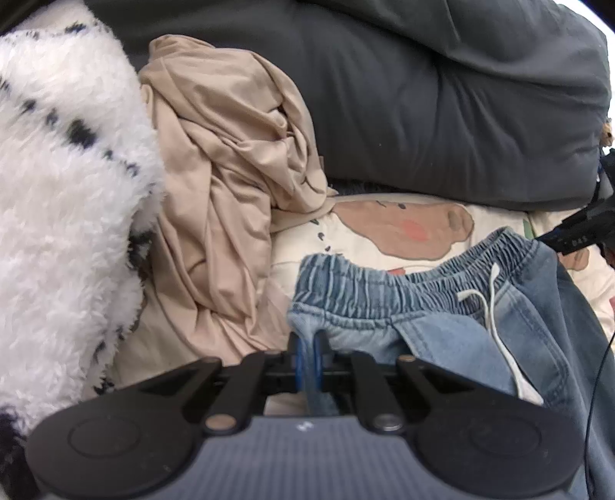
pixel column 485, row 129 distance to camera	23.8 cm
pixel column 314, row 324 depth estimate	14.7 cm
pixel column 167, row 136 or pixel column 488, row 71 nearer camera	pixel column 167, row 136
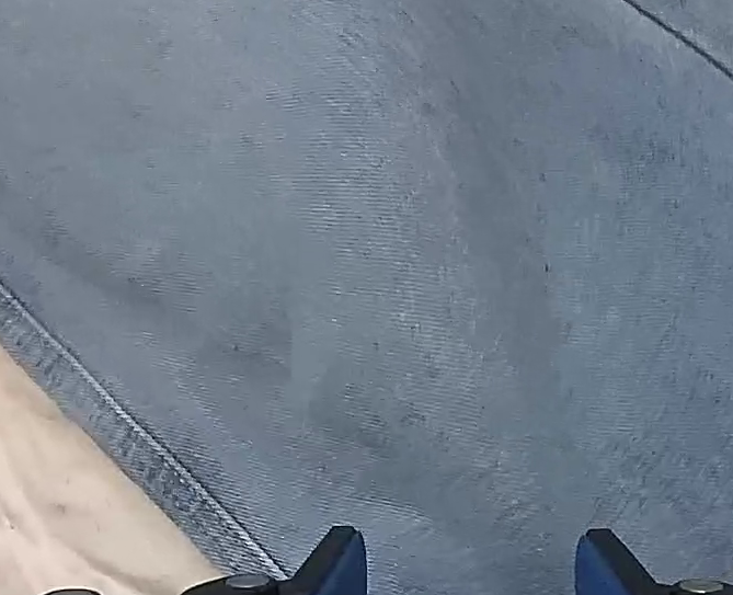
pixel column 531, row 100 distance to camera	22.9 cm
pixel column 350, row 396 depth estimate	22.3 cm
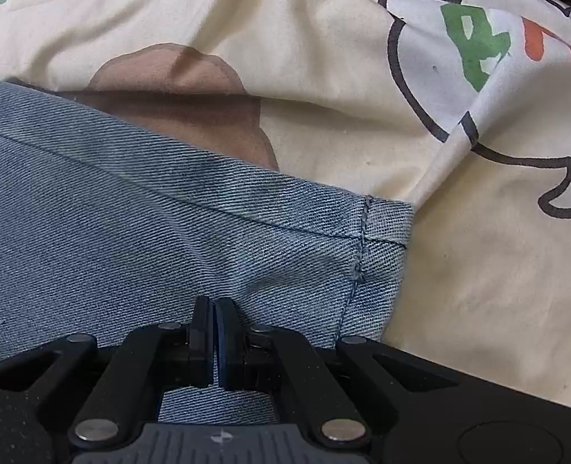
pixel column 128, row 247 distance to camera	14.0 cm
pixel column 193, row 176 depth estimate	13.5 cm
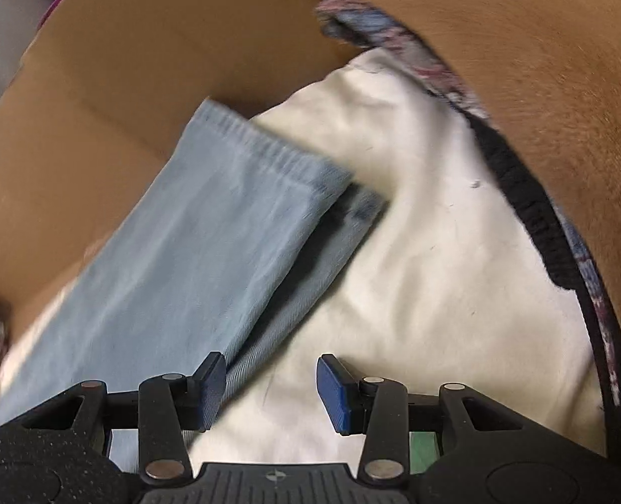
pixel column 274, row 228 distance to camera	19.8 cm
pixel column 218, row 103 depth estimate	29.7 cm
